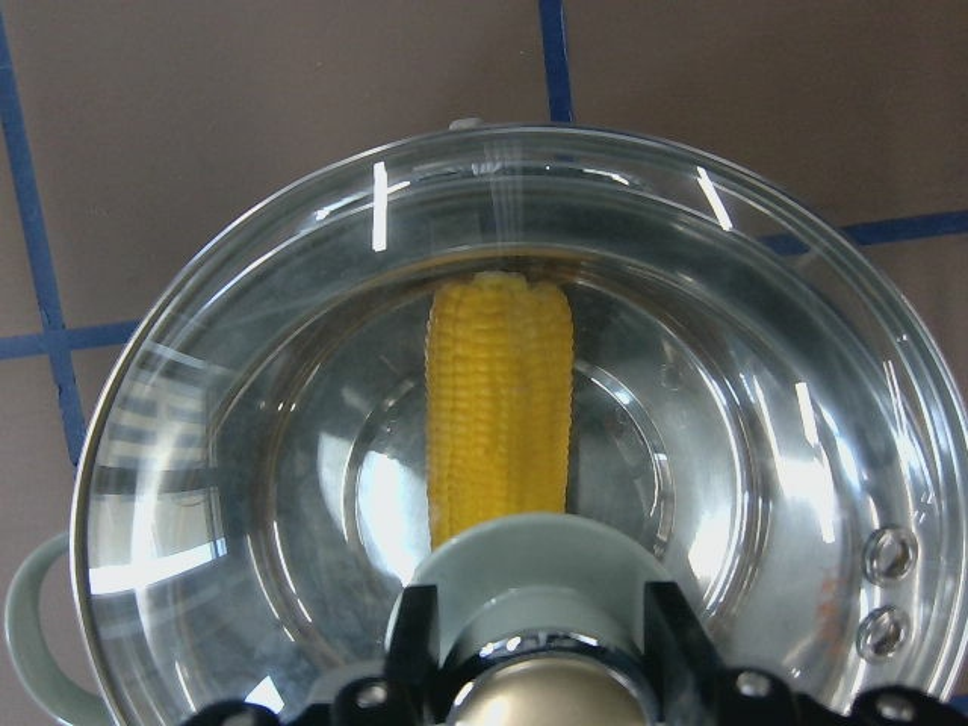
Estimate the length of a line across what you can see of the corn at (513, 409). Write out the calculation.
True size ≈ 4.8 cm
Edges: (428, 409), (569, 409)
Apparent size = 569 - 428 = 141 px
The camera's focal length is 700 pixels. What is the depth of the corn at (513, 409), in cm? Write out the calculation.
Distance = focal length · true size / apparent size = 700 · 4.8 / 141 = 23.8 cm
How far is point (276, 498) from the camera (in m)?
0.260
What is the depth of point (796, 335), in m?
0.202
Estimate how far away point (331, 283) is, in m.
0.195
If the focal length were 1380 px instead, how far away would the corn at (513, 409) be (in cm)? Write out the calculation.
Distance = focal length · true size / apparent size = 1380 · 4.8 / 141 = 47.0 cm
